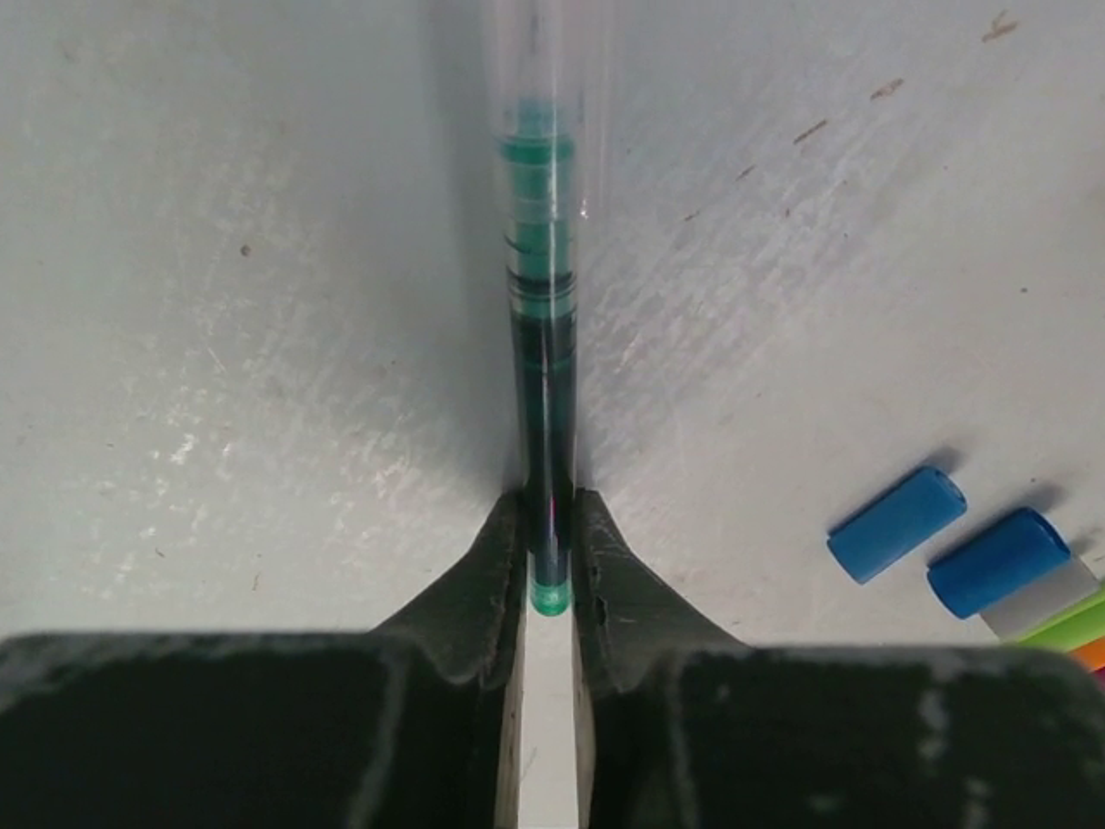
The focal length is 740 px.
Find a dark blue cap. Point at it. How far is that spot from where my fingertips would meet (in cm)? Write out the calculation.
Where the fingertips would meet: pixel (549, 504), depth ≈ 14.9 cm
Dark blue cap: pixel (924, 501), depth ≈ 16.4 cm
Ahead = object depth - fingertip depth = 16.4 - 14.9 = 1.5 cm
Right of the fingertips ≈ 8.3 cm
Down from the fingertips ≈ 0.1 cm
Straight-line distance = √(ahead² + right² + down²) = √(1.5² + 8.3² + 0.1²) = 8.4 cm
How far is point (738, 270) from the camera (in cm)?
11.8
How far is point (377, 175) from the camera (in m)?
0.097
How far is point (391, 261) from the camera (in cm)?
10.6
